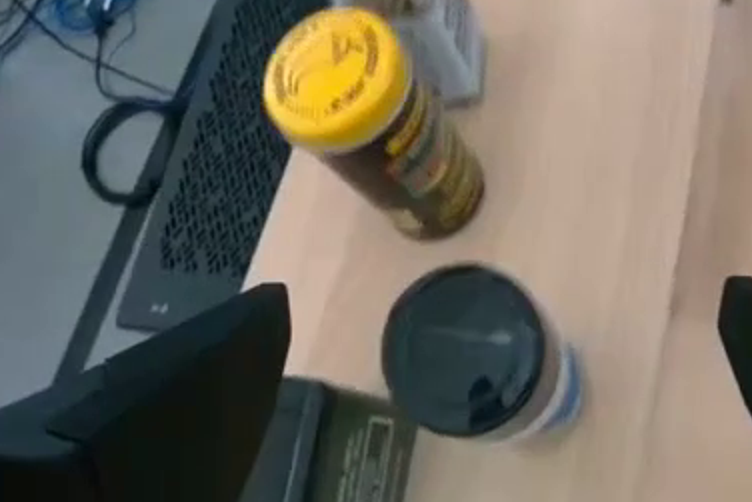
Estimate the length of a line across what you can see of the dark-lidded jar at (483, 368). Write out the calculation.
Physical span ~ 4.3 cm
Edges: (483, 267), (483, 439)
Apparent span = 439 - 267 = 172 px
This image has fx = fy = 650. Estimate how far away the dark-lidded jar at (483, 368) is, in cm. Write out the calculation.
Distance = focal length * physical span / apparent span = 650 * 4.3 / 172 = 16.2 cm
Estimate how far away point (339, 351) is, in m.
0.288
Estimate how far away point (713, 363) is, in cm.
37.6
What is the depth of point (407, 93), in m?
0.212
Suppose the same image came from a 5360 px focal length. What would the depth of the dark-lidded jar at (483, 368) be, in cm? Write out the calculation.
Distance = focal length * physical span / apparent span = 5360 * 4.3 / 172 = 134.0 cm
